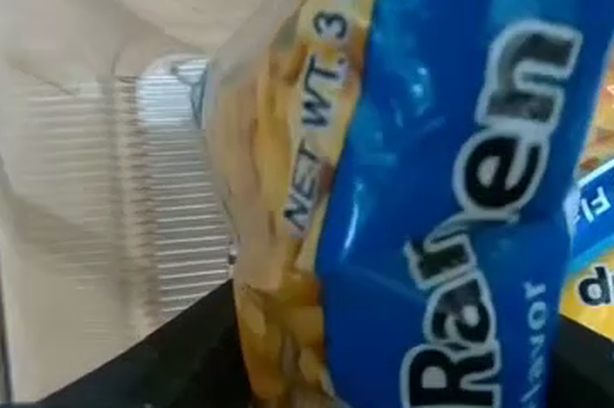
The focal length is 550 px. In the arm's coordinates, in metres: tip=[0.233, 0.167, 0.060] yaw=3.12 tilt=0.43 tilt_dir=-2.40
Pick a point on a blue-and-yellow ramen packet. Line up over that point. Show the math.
Blue-and-yellow ramen packet: at (397, 96)
Going straight down, the gripper lands at: (264, 241)
Gap right in the image ≈ -0.018 m (measured in the arm's xy plane; from this camera angle, the point appears right of the landing spot)
Gap up in the image ≈ 0.032 m
Image right, in the arm's axes = (cos(yaw), sin(yaw)) = (cos(3.12), sin(3.12)) = (-1.000, 0.022)
Image up, in the arm's axes = (-sin(yaw), cos(yaw)) = (-0.022, -1.000)
Move = gap right × image right + gap up × image up = -0.018 × (-1.000, 0.022) + 0.032 × (-0.022, -1.000) = (0.017, -0.032) m
Target = tip + move = (0.233, 0.167) + (0.017, -0.032) = (0.250, 0.135) m
Distance to move = √(0.017² + (-0.032)²) = 0.036 m
Lined up to begin with (within 0.02 m)? 0.036 ≥ 0.02, so no
